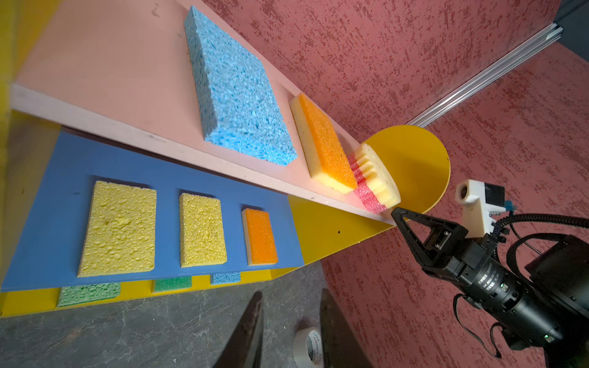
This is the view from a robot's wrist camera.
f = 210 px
Of the yellow sponge at (x=119, y=244) and the blue sponge at (x=234, y=279), the shallower in depth is the yellow sponge.
The object referred to as the yellow sponge at (x=119, y=244) is roughly 11.9 cm long.
Measured from the camera, the green sponge at (x=74, y=295) is 31.2 cm away.
